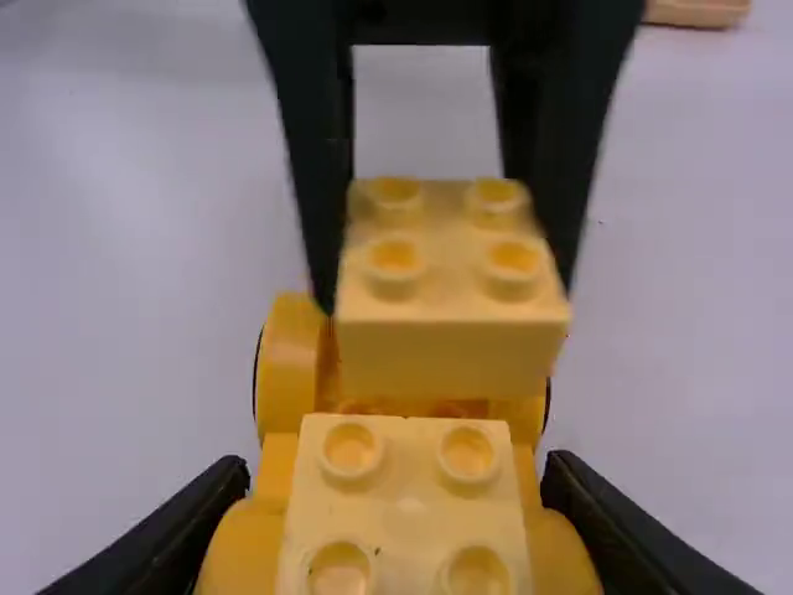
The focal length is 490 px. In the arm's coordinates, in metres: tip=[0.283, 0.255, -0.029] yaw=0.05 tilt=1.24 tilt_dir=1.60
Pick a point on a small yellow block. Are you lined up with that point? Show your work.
Small yellow block: pixel (452, 291)
Where the gripper would land, going straight down: (401, 481)
Offset right in the image ≈ 0.006 m
Offset up in the image ≈ 0.011 m
Image right, in the arm's axes = (cos(yaw), sin(yaw)) = (cos(0.05), sin(0.05)) = (0.999, 0.050)
Image up, in the arm's axes = (-sin(yaw), cos(yaw)) = (-0.050, 0.999)
Move = offset right × image right + offset up × image up = 0.006 × (0.999, 0.050) + 0.011 × (-0.050, 0.999) = (0.005, 0.011) m
Goal = tip + move = (0.283, 0.255) + (0.005, 0.011) = (0.288, 0.266) m
Length of the move = √(0.005² + 0.011²) = 0.012 m
Lined up (within 0.02 m)? 0.012 < 0.02, so yes
